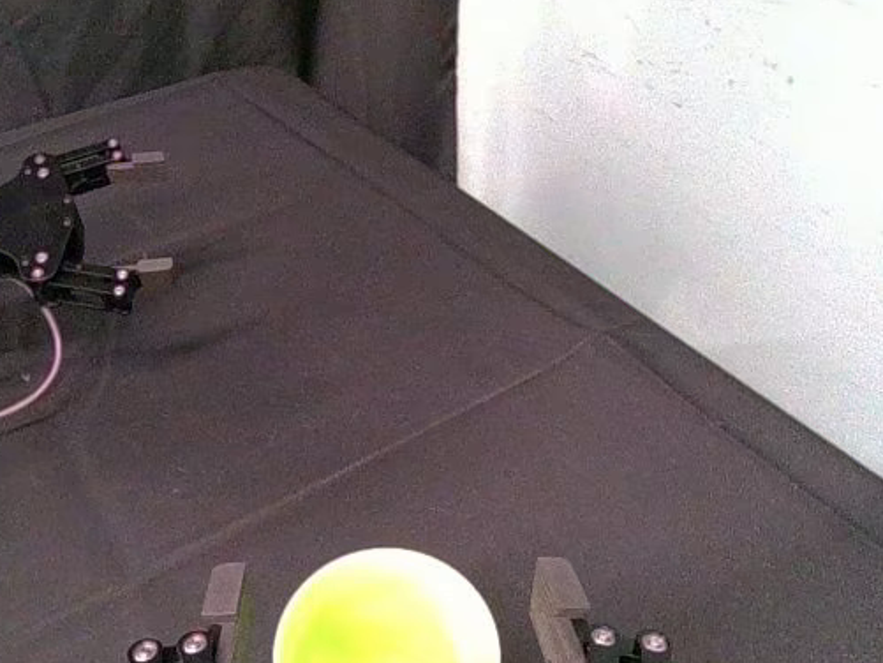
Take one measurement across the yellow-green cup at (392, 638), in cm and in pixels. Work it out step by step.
Real span: about 6.8 cm
Opposite edges: (274, 647), (495, 632)
Span in the image = sqrt((495 - 274)^2 + (647 - 632)^2) = 222 px
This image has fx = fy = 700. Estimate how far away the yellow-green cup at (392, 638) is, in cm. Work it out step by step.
Depth = focal length * real span / span in the image = 700 * 6.8 / 222 = 21.4 cm
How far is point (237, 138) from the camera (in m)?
0.673
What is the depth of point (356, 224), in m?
0.545
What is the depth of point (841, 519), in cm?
32.8
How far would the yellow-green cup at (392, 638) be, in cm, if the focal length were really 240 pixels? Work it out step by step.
Depth = focal length * real span / span in the image = 240 * 6.8 / 222 = 7.4 cm
